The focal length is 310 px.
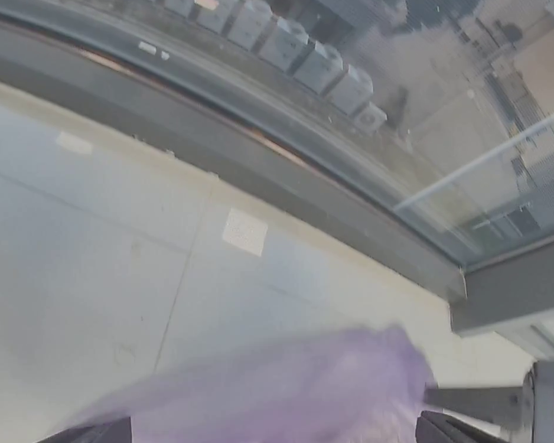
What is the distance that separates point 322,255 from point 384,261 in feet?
0.475

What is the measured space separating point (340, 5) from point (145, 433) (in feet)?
1.740

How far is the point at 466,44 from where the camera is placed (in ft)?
1.059

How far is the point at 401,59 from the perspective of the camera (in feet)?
1.181

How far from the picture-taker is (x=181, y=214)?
1.350 feet

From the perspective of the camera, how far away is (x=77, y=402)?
0.816 ft

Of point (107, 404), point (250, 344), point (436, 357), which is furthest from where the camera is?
point (436, 357)

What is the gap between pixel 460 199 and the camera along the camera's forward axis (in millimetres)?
527

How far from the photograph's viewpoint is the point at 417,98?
39.8cm

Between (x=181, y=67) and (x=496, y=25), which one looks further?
(x=181, y=67)

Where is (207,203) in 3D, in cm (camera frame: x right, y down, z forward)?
(-10.1, -2.7, 44.1)

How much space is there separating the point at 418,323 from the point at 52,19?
84.9 centimetres

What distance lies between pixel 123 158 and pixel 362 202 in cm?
40.3

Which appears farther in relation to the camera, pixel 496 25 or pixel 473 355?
pixel 473 355

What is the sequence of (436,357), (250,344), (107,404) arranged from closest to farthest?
(107,404)
(250,344)
(436,357)

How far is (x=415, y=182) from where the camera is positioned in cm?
52.1

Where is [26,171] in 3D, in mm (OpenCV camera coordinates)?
(-313, -74, 319)

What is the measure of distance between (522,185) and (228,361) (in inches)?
22.34

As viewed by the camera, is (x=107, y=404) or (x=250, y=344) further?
(x=250, y=344)

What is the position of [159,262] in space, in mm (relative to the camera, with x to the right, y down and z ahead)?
(-148, 49, 367)

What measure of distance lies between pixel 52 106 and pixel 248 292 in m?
0.392

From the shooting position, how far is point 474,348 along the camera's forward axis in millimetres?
716

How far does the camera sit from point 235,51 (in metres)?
0.387
